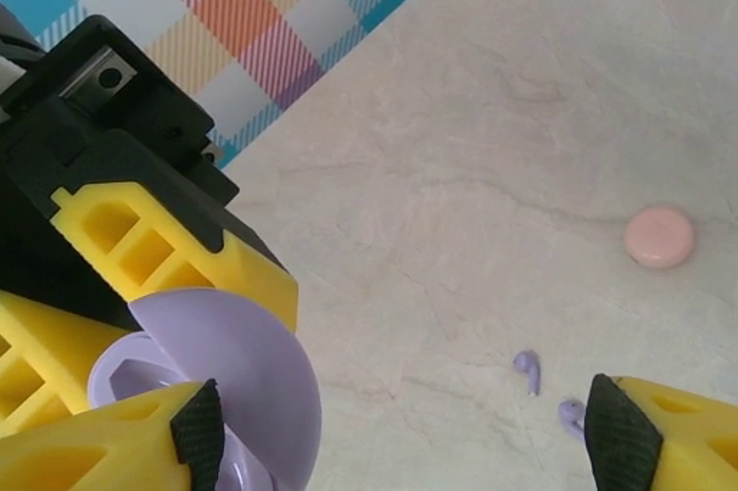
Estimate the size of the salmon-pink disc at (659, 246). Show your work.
Actual size ~ 5.0 cm
Opposite edges: (659, 206), (659, 269)
Size in pixels = 269 - 206 = 63 px
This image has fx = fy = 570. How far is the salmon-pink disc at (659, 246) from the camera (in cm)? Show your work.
Distance from the camera = focal length * actual size / size in pixels = 570 * 5.0 / 63 = 45.2 cm
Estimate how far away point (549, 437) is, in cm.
40.1
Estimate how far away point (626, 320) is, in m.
0.422
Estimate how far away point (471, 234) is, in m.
0.525
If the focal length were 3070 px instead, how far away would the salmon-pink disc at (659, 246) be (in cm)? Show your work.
Distance from the camera = focal length * actual size / size in pixels = 3070 * 5.0 / 63 = 243.7 cm
